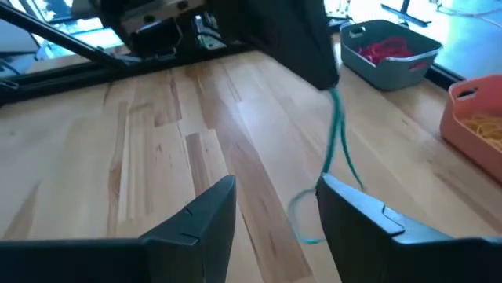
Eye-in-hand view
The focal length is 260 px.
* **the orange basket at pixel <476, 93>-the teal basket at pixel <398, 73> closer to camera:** orange basket
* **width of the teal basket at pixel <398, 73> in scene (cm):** 15.6
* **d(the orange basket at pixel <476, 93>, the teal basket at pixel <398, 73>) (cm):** 9.8
